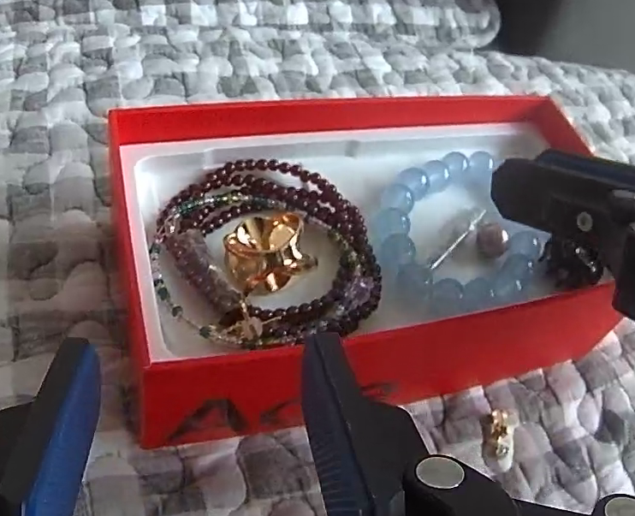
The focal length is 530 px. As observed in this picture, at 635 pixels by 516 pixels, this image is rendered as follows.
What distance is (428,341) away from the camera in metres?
0.174

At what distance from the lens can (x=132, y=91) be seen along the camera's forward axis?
0.277 metres

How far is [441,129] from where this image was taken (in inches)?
9.47

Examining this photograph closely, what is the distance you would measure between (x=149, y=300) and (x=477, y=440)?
125 millimetres

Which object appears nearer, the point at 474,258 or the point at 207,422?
the point at 207,422

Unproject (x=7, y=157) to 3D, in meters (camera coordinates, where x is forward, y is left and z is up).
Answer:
(0.237, 0.128, 0.040)

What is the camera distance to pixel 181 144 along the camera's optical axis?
0.206m

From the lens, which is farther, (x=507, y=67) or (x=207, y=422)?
(x=507, y=67)

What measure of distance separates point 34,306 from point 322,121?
0.120 m

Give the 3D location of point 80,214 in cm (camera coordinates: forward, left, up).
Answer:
(23.2, 9.1, 1.6)

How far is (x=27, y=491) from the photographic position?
2.82 inches

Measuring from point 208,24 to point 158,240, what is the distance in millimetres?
225

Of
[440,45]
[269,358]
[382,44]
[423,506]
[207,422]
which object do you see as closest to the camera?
[423,506]

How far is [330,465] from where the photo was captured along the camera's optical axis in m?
0.095

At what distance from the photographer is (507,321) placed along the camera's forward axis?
0.593ft

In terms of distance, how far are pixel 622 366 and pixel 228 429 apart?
0.168 meters

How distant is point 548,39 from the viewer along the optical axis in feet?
1.407

